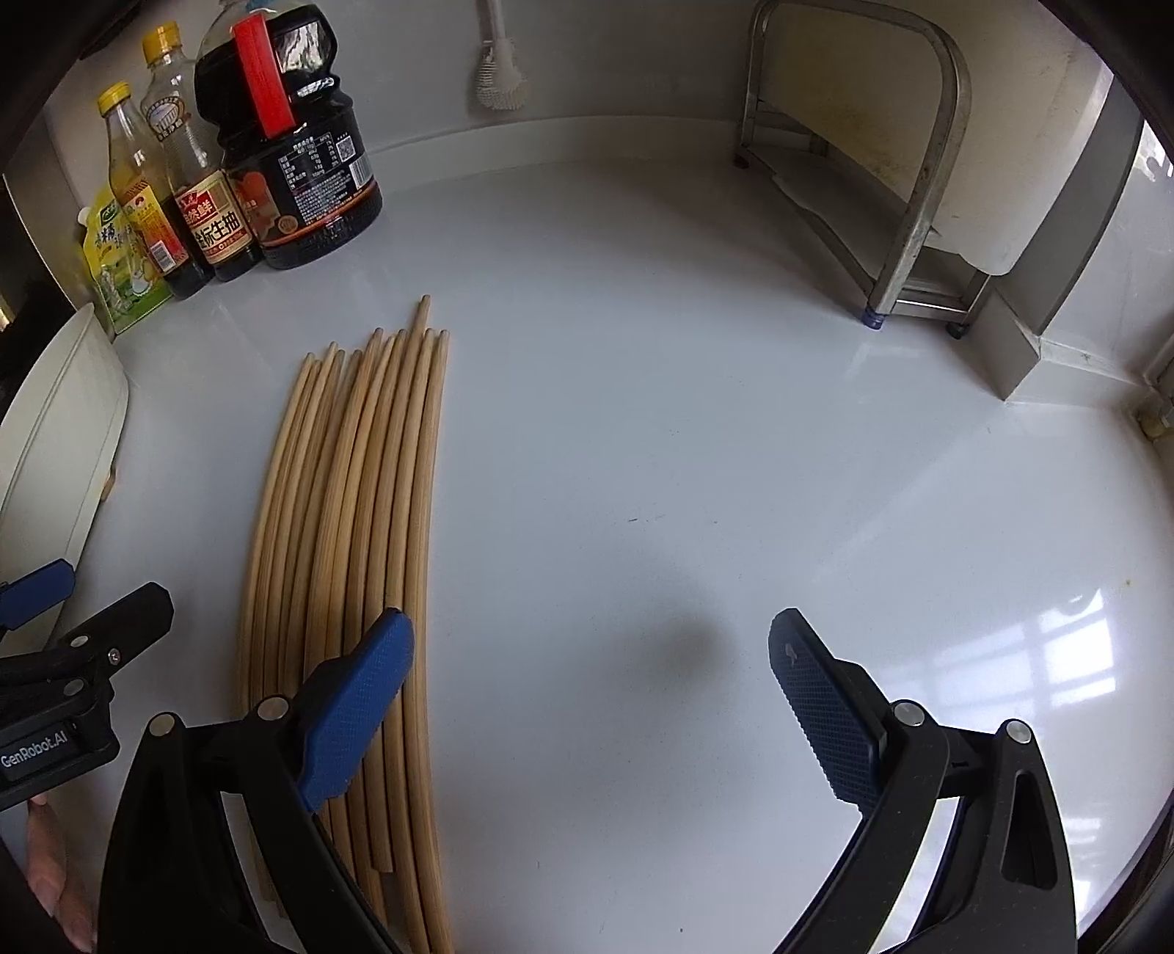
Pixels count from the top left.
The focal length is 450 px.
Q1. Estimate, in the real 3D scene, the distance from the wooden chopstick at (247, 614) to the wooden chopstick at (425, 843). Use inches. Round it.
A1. 4 inches

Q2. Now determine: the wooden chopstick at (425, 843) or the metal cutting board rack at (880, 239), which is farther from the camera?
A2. the metal cutting board rack

